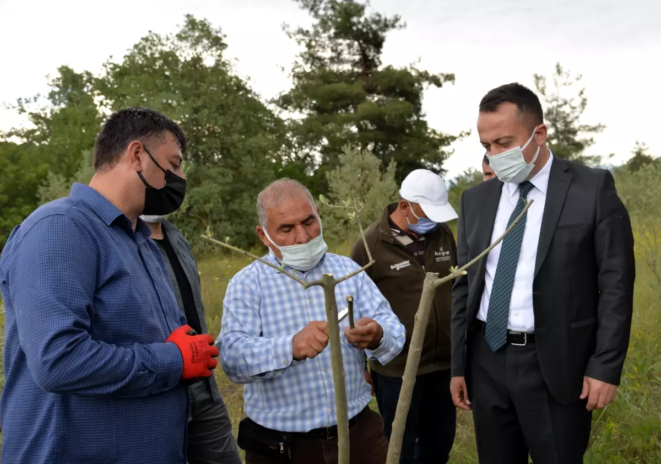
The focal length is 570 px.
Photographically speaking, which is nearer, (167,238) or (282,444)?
(282,444)

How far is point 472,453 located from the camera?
3895mm

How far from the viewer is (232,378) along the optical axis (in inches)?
87.4

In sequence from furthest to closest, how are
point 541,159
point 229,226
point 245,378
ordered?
1. point 229,226
2. point 541,159
3. point 245,378

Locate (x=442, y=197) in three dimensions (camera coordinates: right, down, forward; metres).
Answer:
(0.74, -0.23, 3.78)

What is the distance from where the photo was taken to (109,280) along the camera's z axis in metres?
1.79

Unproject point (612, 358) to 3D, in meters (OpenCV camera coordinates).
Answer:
(1.14, 0.51, 2.31)

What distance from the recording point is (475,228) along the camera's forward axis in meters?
2.74

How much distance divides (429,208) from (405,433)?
1.42m

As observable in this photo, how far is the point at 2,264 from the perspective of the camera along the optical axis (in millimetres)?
1784

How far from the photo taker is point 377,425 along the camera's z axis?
2348 mm

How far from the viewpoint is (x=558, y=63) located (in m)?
28.1

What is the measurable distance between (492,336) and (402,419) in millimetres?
1291

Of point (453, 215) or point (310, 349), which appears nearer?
point (310, 349)

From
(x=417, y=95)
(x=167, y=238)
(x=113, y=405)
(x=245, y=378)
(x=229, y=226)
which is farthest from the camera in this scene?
(x=417, y=95)

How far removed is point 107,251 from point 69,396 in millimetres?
451

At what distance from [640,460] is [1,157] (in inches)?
1016

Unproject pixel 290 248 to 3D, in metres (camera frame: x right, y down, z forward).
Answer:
(-0.16, 0.07, 2.29)

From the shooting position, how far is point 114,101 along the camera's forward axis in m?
22.4

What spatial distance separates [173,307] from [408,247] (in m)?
1.88

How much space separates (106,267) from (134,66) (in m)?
24.5

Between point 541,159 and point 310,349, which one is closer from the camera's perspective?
point 310,349

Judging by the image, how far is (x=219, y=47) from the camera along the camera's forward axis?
2405 cm
